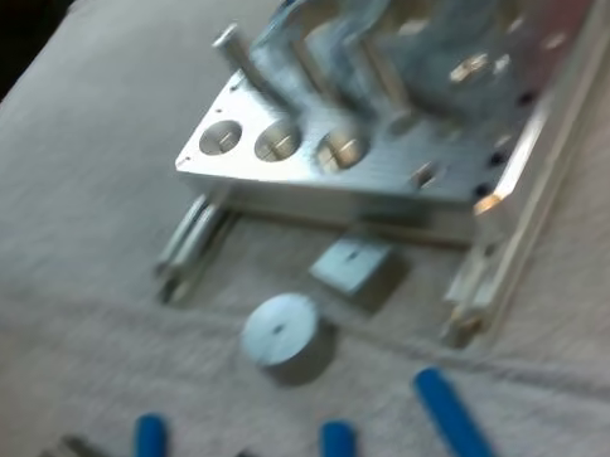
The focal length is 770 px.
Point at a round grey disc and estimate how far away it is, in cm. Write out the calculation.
Position in the image: (287, 339)
Opposite edges: (258, 307), (322, 371)
Apparent size = √((322 - 258)² + (371 - 307)²) = 91 px
Physical size ≈ 5.6 cm
Distance = focal length × physical size / apparent size = 770 × 5.6 / 91 = 47.4 cm
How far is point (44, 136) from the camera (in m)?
0.76
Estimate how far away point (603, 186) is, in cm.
44.6
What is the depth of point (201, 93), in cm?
68.4
